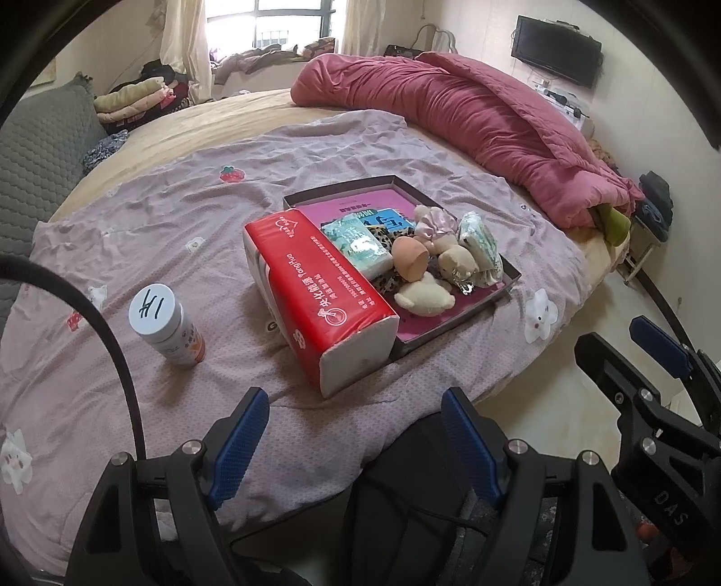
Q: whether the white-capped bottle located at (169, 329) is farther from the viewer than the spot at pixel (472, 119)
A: no
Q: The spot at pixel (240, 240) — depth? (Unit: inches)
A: 15.0 inches
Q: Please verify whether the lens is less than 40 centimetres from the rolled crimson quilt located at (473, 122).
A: no
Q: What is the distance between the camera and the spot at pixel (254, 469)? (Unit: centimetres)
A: 21.3 centimetres
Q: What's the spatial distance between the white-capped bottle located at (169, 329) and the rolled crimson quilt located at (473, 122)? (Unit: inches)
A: 33.9 inches
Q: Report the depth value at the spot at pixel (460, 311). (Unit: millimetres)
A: 319 millimetres
